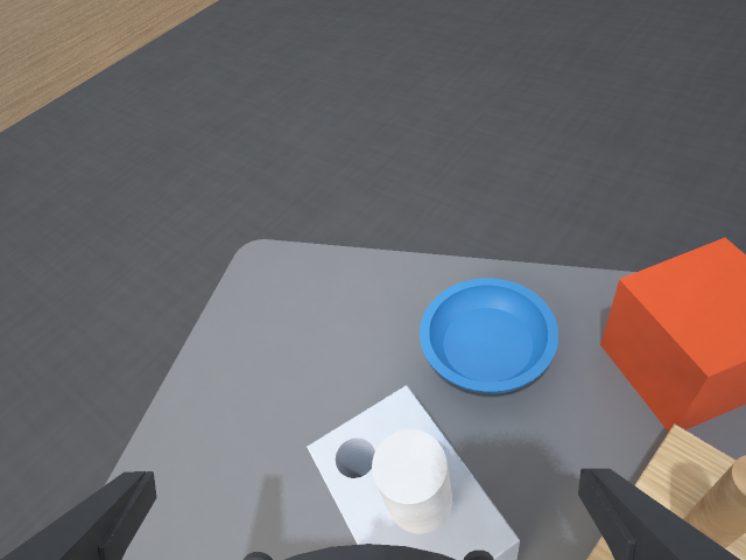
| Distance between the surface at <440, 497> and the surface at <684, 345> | 105 mm |
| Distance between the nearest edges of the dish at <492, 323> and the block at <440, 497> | 21 mm |
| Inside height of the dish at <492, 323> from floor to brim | 11 mm |
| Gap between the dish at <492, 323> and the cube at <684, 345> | 20 mm |
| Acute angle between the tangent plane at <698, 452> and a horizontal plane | 0 degrees |
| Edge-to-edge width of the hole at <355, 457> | 15 mm |
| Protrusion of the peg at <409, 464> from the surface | 31 mm |
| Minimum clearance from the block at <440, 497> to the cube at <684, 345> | 84 mm |
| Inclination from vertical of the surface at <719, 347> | 90 degrees |
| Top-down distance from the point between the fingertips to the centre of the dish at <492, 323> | 104 mm |
